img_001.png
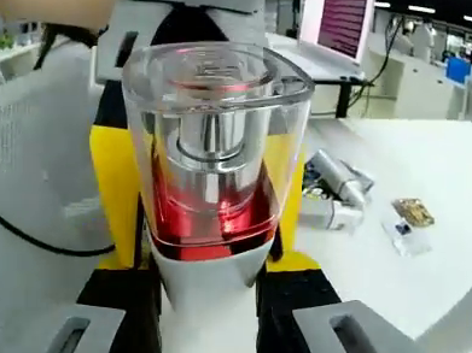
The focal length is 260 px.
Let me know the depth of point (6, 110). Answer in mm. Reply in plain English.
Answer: Looks like 138mm.
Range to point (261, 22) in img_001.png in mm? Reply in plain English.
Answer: Roughly 129mm from the viewpoint.
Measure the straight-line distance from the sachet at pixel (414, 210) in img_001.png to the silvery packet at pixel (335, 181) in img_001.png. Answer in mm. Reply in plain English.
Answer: approx 145mm
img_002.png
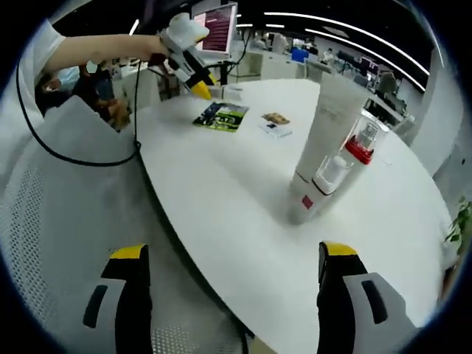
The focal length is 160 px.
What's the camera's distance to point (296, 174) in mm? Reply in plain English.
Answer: The camera is 239mm from point (296, 174).
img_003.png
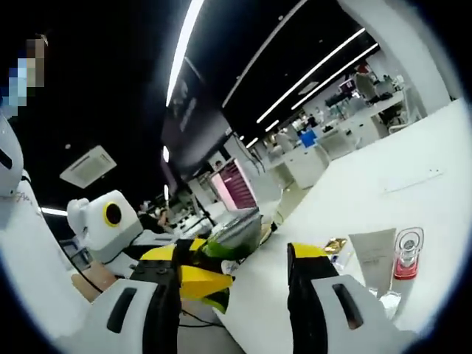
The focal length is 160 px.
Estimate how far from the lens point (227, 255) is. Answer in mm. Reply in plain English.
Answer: About 98mm from the camera.
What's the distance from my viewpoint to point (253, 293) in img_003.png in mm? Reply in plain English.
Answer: I'd say 369mm.
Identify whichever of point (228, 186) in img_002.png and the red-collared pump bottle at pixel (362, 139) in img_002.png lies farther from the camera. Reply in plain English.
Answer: Point (228, 186) in img_002.png lies farther out.
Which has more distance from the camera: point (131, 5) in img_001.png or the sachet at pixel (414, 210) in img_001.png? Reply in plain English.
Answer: The sachet at pixel (414, 210) in img_001.png is further.
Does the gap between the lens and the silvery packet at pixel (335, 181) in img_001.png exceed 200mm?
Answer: Yes
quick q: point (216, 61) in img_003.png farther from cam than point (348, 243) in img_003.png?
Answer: Yes
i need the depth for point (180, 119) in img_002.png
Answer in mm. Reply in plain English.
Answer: 391mm.
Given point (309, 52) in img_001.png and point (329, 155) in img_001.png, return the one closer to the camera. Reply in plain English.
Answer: Closer: point (329, 155) in img_001.png
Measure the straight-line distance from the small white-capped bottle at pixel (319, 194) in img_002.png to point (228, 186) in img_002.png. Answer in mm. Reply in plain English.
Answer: Close to 143mm.
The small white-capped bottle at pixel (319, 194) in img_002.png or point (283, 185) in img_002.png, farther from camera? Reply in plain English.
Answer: I'd go with point (283, 185) in img_002.png.
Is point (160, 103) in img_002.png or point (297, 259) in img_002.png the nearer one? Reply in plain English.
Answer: Point (297, 259) in img_002.png is closer.
